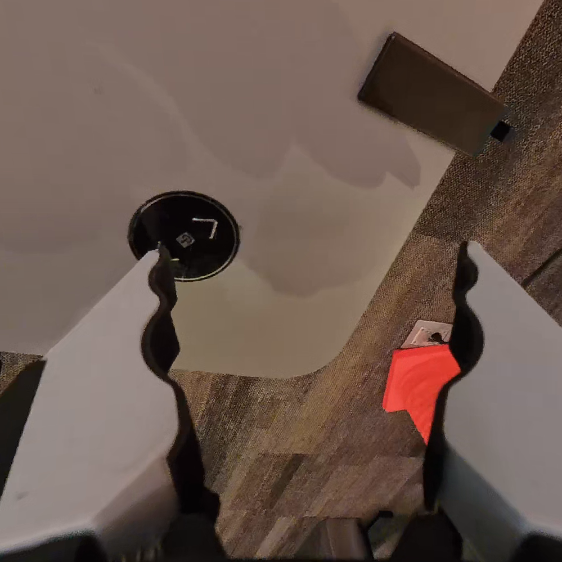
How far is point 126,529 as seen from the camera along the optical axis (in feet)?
0.215

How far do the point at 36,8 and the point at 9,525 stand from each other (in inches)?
4.44

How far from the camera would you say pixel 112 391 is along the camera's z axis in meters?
0.082

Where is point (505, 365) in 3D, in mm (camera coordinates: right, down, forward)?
(43, 16, 82)

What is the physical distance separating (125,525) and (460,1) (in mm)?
145

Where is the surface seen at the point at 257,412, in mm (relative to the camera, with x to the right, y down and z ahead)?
(-67, 432, 1501)

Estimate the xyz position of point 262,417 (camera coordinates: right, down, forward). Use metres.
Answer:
(-0.049, 0.455, 1.519)

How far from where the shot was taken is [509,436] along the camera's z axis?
6.9 cm

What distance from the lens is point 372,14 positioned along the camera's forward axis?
0.122m

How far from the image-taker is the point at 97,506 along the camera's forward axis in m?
0.063

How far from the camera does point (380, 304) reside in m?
1.263

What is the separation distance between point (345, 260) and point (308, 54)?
0.075 metres

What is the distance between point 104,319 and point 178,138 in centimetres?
6.4

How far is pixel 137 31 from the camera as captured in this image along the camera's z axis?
0.119 meters

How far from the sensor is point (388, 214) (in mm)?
163

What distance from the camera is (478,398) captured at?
0.076m
